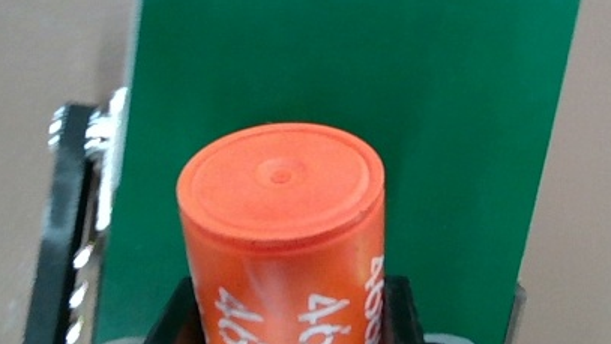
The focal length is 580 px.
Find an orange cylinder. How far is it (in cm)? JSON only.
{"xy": [281, 284], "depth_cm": 11.4}
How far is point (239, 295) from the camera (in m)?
0.117
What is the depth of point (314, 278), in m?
0.115
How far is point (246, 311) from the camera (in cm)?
11.8
